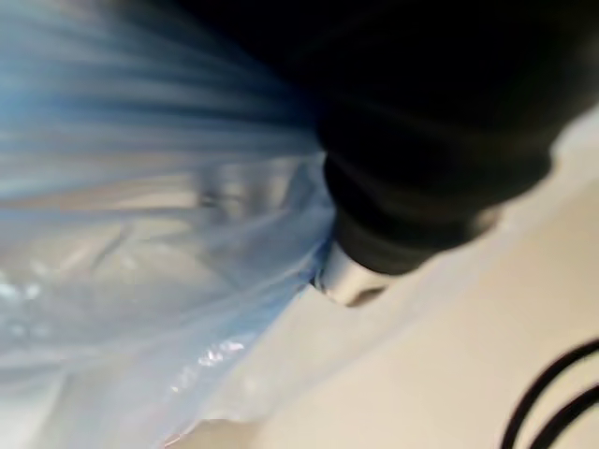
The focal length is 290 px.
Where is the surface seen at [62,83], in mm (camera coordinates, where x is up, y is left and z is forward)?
(51, 78, 93)

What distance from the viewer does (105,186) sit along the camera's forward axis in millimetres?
120

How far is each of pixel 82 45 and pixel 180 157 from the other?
45 millimetres

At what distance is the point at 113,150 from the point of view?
112 millimetres

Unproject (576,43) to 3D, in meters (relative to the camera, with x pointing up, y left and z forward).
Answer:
(0.041, -0.056, 0.059)

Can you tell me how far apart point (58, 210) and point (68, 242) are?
0.057ft

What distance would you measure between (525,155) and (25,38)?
14.3 cm

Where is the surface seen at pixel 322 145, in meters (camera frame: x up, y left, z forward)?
(0.030, -0.005, 0.090)

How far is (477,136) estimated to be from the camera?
0.225ft

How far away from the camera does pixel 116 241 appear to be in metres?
0.143

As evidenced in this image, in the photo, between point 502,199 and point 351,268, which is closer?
point 502,199

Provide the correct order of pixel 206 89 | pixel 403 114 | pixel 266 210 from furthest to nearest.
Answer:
pixel 266 210
pixel 206 89
pixel 403 114

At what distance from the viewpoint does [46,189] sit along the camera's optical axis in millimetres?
111

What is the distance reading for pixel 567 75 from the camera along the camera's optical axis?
4.22 inches

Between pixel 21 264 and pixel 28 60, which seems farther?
pixel 21 264

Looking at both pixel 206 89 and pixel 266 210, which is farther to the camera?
pixel 266 210

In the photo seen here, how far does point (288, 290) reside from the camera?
0.549 feet

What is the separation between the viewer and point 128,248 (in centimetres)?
16.6

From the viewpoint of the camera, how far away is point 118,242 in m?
0.146

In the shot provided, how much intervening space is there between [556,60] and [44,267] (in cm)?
22.6

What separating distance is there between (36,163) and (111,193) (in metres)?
0.026

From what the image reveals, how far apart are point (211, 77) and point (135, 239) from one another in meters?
0.094

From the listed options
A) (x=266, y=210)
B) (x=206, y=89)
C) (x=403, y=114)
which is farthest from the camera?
(x=266, y=210)
